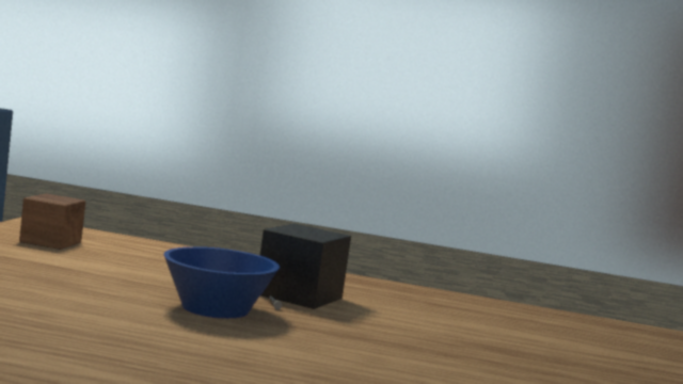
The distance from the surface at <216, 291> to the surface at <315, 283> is 108 millimeters.
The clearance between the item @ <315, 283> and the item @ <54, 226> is 201 millimeters.
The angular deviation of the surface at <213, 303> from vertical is 26°.
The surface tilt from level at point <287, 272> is 90°.
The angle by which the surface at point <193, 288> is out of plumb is 26°.
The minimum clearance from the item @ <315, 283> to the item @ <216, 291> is 24 millimeters.
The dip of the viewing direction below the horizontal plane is 7°.
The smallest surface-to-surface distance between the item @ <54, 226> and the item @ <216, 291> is 165 millimeters.
